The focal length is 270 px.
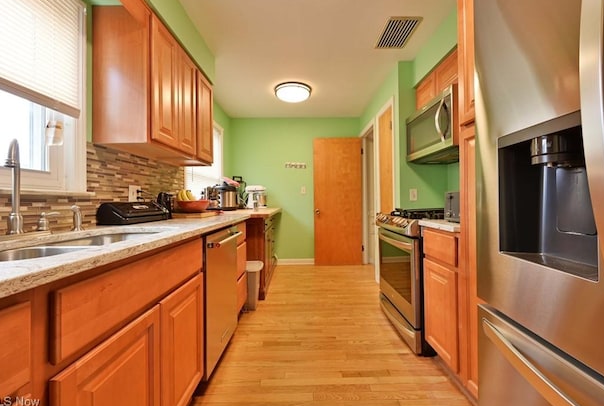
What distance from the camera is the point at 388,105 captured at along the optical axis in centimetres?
295

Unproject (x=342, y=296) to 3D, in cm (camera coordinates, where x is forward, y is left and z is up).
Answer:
(292, -44, -100)

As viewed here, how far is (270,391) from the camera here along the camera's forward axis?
148 centimetres

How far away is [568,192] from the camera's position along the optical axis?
2.39 feet

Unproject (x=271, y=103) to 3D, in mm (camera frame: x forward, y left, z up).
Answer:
(3860, 438, 1435)

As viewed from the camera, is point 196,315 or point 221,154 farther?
point 221,154

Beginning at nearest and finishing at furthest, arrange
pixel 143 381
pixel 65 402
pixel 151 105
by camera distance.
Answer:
pixel 65 402, pixel 143 381, pixel 151 105

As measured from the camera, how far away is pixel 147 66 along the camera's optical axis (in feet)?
5.03

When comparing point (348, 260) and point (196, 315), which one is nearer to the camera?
point (196, 315)

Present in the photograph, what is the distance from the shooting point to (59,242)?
1.09 metres

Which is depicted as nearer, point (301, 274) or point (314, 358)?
point (314, 358)

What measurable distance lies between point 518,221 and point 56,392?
1.24 meters

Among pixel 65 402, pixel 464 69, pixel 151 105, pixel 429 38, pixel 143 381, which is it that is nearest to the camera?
pixel 65 402

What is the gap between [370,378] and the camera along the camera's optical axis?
1.57 meters

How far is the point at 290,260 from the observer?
14.8 ft

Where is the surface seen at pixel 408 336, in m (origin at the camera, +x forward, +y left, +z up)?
(1.86, -0.73, -0.91)

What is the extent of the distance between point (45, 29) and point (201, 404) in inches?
76.8

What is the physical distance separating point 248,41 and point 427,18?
4.77 ft

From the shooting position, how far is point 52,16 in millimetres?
1270

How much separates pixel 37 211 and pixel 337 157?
12.1ft

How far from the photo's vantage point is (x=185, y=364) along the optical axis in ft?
3.91

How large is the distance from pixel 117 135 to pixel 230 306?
4.12 ft

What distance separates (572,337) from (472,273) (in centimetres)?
70
